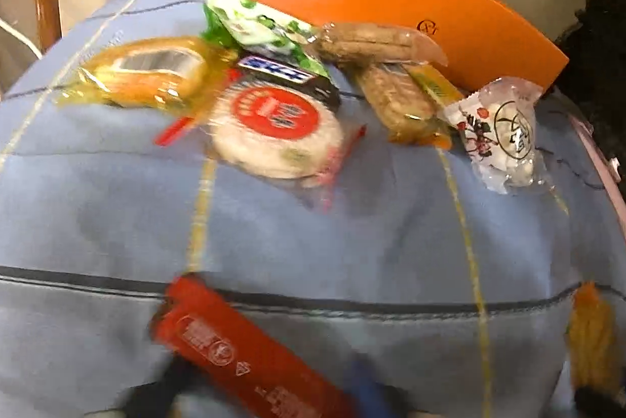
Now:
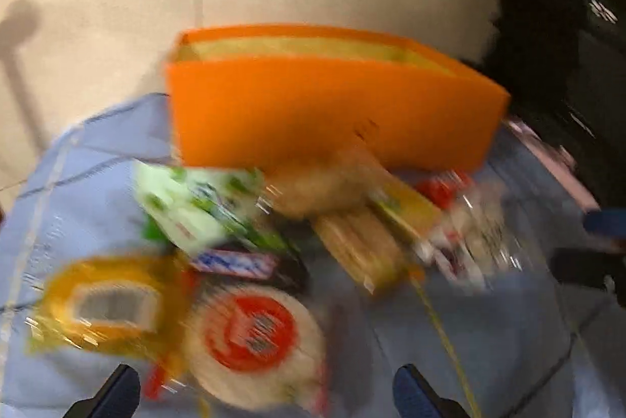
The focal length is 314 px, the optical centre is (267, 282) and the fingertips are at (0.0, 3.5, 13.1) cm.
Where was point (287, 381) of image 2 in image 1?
[300, 151]
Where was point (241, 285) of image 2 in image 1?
[279, 84]
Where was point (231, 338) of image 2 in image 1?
[257, 111]
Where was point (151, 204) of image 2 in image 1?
[218, 10]
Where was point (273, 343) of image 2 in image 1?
[294, 122]
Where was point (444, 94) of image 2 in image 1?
[506, 24]
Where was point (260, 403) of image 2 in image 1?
[266, 166]
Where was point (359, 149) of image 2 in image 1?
[414, 31]
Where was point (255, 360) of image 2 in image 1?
[274, 128]
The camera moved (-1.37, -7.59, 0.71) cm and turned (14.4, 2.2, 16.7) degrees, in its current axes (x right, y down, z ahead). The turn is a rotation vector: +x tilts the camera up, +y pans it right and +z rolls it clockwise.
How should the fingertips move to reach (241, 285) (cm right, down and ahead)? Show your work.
Same point in image 1: (279, 84)
Lens distortion: too large to triangulate
Depth ~ 18.2 cm
Right of the camera = (x - centre x) * depth / focal length = (241 - 267) * 18.2 / 314 = -1.5 cm
Down from the camera = (y - centre y) * depth / focal length = (285 - 282) * 18.2 / 314 = 0.2 cm
Offset = (right, down, depth) - fingertips = (-1.5, 0.2, 18.2) - (0.0, 3.5, 13.1) = (-1.5, -3.3, 5.1) cm
Is that point where the fingertips would close? no
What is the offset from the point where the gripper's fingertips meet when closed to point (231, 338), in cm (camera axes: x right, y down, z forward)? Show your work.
Same point in image 1: (257, 111)
Lens distortion: too large to triangulate
Depth ~ 16.0 cm
Right of the camera = (x - centre x) * depth / focal length = (231 - 267) * 16.0 / 314 = -1.8 cm
Down from the camera = (y - centre y) * depth / focal length = (338 - 282) * 16.0 / 314 = 2.9 cm
Offset = (right, down, depth) - fingertips = (-1.8, 2.9, 16.0) - (0.0, 3.5, 13.1) = (-1.8, -0.6, 2.9) cm
Is that point where the fingertips would close? no
